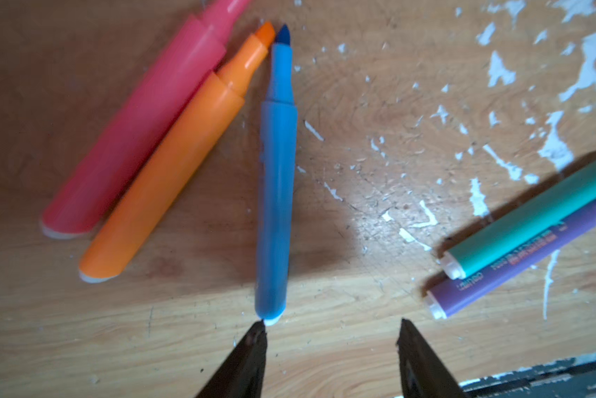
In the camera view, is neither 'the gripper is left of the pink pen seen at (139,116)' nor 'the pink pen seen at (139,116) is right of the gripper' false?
no

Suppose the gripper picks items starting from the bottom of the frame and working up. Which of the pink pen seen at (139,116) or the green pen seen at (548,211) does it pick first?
the green pen

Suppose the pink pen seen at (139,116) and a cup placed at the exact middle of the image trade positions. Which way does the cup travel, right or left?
left

